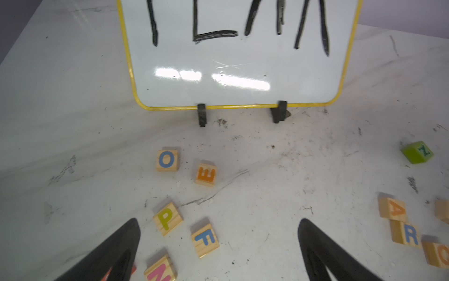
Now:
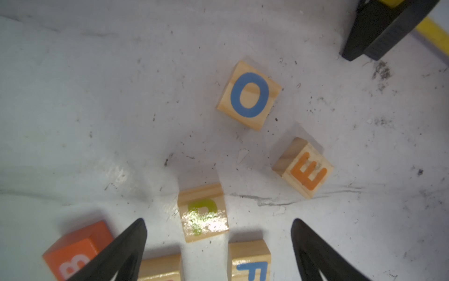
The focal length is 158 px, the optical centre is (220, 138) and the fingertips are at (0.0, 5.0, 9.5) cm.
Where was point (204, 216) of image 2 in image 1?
[167, 218]
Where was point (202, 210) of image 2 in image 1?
[165, 215]
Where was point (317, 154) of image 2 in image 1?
[206, 165]
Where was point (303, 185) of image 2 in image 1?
[206, 181]
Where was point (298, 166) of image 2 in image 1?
[200, 174]
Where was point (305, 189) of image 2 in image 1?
[209, 182]
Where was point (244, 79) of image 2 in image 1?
[162, 155]
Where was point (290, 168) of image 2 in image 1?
[197, 177]
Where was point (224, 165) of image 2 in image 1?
[172, 193]
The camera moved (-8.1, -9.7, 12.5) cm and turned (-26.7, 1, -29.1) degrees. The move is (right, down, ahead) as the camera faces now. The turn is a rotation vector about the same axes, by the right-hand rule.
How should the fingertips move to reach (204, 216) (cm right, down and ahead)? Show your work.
In image 1: (167, 218)
Lens distortion: small
With the camera's turn undone = (167, 218) rotated by (26.7, -1, 29.1) degrees = (156, 108)
Shift in y = 108 - 216 = -108 px
Pixels from centre = 108 - 138 = -30 px
Depth = (focal length × move down - pixels from centre × move ahead) / shift = (158 × (-9.7) - (-30) × 12.5) / (-108) = (-1532.6 - (-375)) / (-108) = -1157.6 / (-108) = 10.7 cm
Right of the camera ≈ -1.1 cm
Down from the camera ≈ 5.0 cm
From the fingertips = (right, down, depth) - fingertips = (-1.1, 5.0, 10.7) - (0.0, 5.0, 9.5) = (-1.1, 0.0, 1.2) cm
Is that point where the fingertips would close? maybe
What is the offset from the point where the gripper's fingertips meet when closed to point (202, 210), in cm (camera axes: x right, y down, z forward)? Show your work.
In image 1: (165, 215)
Lens distortion: small
With the camera's turn undone = (165, 215) rotated by (26.7, -1, 29.1) degrees = (155, 105)
Shift in y = 105 - 210 = -105 px
Pixels from centre = 105 - 138 = -33 px
Depth = (focal length × move down - pixels from centre × move ahead) / shift = (158 × (-9.7) - (-33) × 12.5) / (-105) = (-1532.6 - (-412.5)) / (-105) = -1120.1 / (-105) = 10.7 cm
Right of the camera ≈ -1.2 cm
Down from the camera ≈ 4.6 cm
From the fingertips = (right, down, depth) - fingertips = (-1.2, 4.6, 10.7) - (0.0, 5.0, 9.5) = (-1.2, -0.4, 1.2) cm
Is that point where the fingertips would close? maybe
